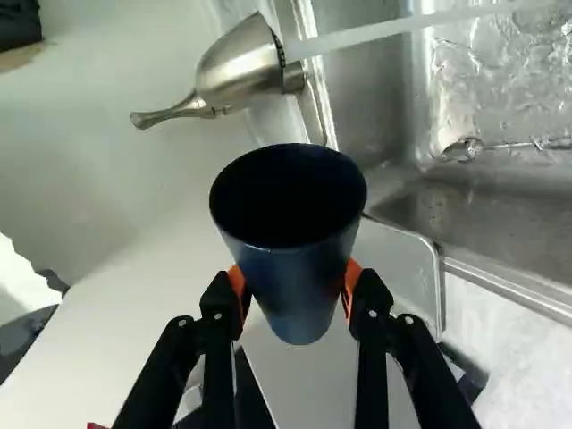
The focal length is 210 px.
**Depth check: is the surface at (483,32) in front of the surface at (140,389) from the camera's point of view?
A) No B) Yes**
A

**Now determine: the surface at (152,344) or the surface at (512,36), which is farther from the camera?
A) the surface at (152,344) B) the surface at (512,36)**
A

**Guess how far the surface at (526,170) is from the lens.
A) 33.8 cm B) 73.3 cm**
A

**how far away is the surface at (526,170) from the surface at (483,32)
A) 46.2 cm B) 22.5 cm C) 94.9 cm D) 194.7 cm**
B

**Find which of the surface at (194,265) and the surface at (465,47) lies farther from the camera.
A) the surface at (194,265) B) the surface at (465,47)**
A

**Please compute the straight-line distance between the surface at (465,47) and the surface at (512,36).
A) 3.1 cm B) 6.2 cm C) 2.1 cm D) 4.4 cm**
B

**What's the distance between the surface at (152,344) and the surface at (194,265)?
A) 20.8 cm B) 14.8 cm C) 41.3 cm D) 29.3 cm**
A

